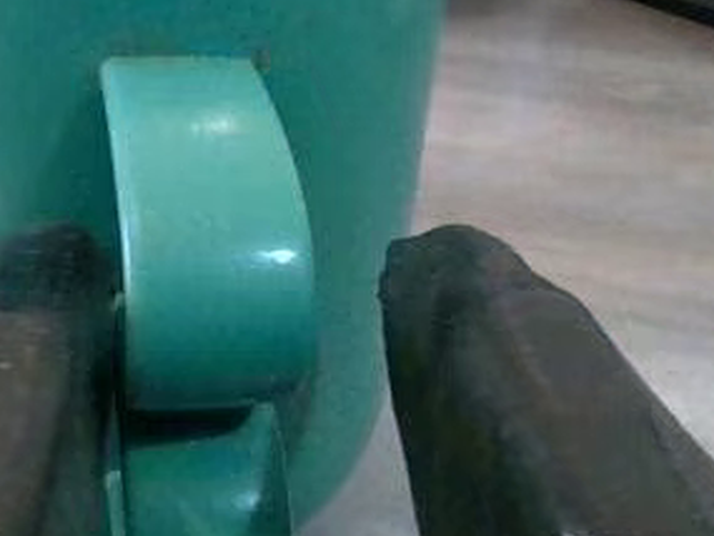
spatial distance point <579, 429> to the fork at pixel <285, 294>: not found
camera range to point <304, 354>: 9 cm
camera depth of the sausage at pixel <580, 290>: not in frame
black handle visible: no
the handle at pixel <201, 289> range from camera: 8 cm
